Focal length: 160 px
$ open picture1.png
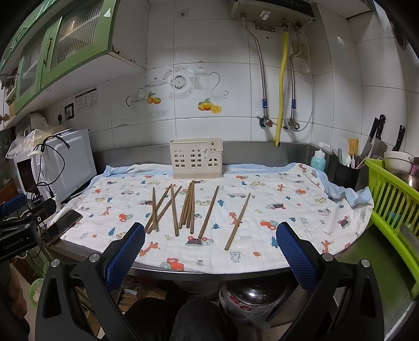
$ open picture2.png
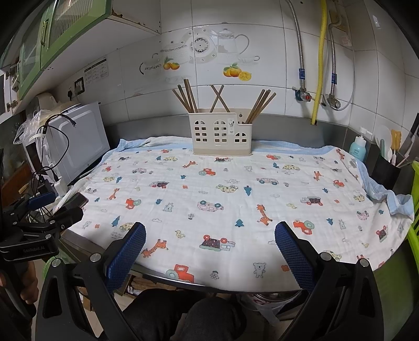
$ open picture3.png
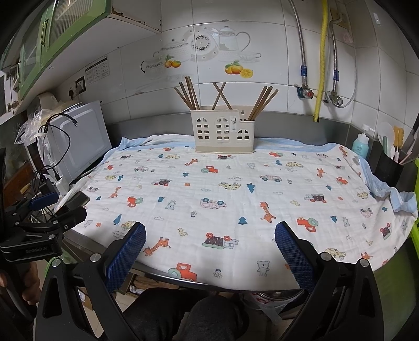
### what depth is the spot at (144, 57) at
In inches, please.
18.6

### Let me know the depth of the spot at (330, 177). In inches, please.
14.2

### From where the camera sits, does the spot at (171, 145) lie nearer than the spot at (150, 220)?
no

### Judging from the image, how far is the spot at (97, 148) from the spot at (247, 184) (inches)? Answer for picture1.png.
30.1

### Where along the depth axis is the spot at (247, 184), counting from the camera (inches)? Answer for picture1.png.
21.8

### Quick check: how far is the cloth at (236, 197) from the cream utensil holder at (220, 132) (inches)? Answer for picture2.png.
8.6

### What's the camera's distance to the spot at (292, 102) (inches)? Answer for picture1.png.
23.0

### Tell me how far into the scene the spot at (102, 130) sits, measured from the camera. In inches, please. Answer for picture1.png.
26.1

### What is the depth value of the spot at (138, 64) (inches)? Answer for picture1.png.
18.8

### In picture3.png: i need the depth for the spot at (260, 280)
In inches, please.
7.4

